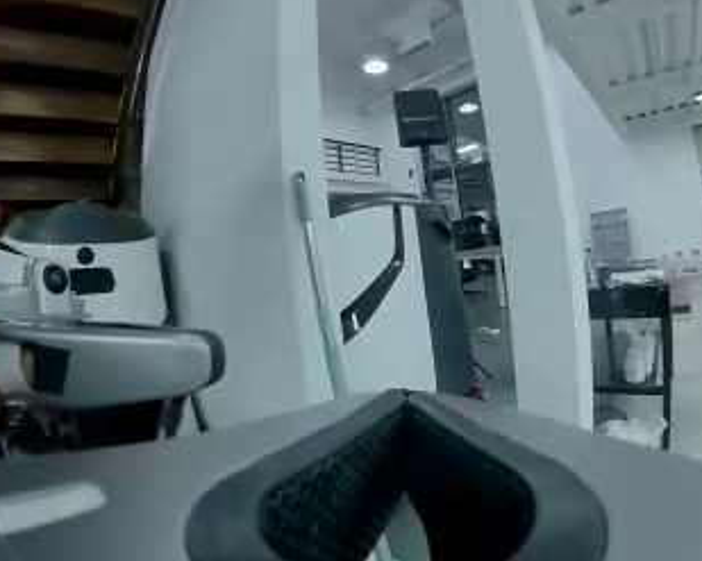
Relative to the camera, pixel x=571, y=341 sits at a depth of 102 cm.
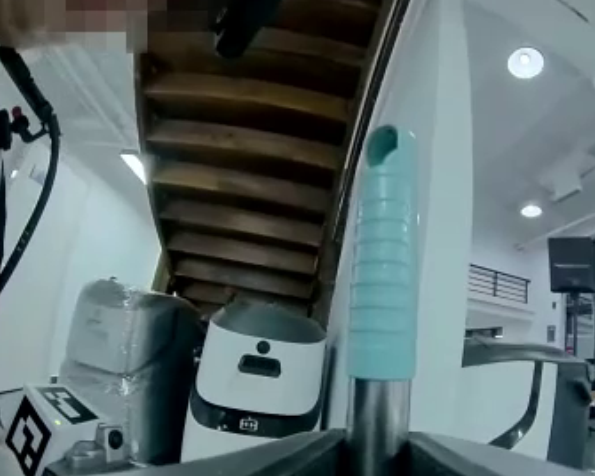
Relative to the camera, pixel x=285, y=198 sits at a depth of 174 cm.
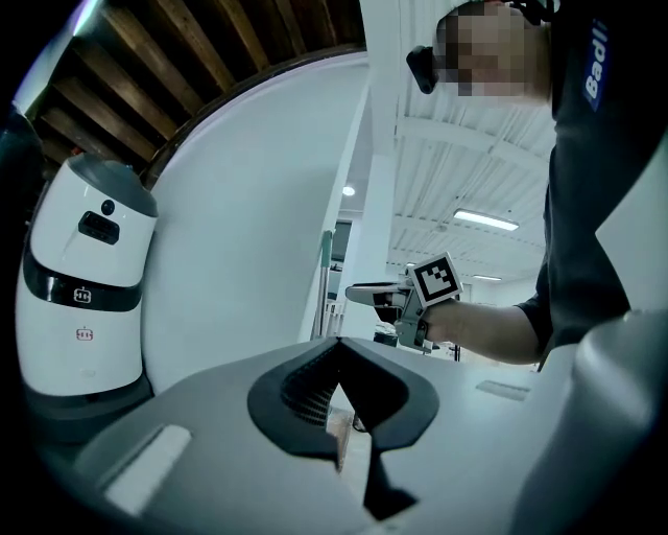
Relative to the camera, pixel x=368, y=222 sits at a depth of 129 cm.
